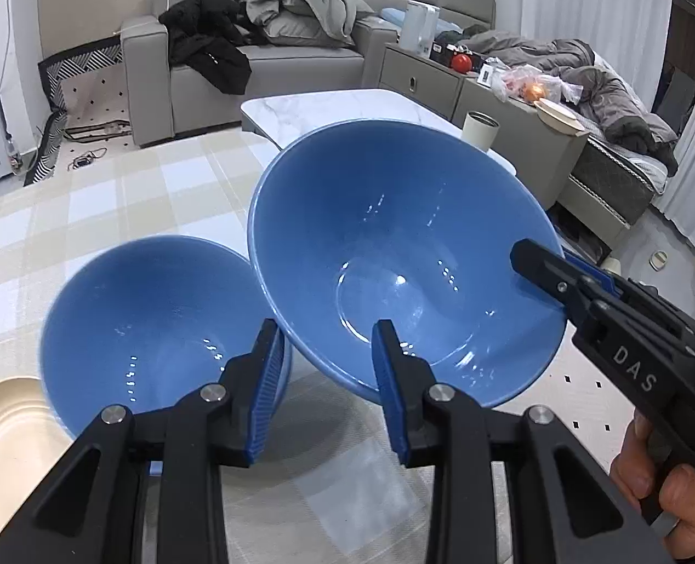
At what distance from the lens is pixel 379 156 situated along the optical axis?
227 millimetres

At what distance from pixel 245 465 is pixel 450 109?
200.9cm

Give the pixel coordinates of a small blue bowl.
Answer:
(147,330)

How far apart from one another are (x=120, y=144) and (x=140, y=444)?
215.1cm

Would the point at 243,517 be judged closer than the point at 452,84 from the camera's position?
Yes

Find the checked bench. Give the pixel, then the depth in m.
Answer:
(130, 188), 0.500 m

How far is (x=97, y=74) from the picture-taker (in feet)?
5.585

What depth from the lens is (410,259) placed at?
0.249m

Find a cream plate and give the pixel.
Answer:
[4,450]

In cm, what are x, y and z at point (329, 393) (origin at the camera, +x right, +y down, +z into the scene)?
(-1.8, 11.9, 34.3)

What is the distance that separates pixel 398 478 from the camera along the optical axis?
0.960 ft

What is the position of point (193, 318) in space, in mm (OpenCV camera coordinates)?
(-152, 39, 309)

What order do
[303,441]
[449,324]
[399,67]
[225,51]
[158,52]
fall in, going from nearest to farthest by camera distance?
[449,324] → [303,441] → [158,52] → [225,51] → [399,67]

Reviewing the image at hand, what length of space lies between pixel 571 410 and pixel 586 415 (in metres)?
0.033

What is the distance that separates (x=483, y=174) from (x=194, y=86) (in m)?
1.934

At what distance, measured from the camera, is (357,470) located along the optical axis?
0.962 ft

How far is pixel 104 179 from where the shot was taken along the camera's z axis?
1.654 feet

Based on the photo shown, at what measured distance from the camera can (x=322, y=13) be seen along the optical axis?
181.1 cm

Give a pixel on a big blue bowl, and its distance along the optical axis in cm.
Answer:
(404,270), 24.8 cm

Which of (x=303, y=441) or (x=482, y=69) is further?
(x=482, y=69)

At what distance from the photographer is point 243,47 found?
176.8 centimetres
